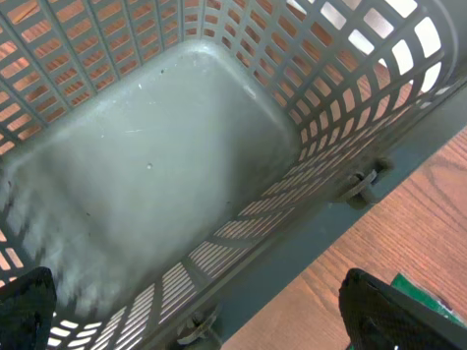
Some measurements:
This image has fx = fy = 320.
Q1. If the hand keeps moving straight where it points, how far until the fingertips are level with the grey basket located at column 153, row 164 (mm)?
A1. Estimated 295 millimetres.

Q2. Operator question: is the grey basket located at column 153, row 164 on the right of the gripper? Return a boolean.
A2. false

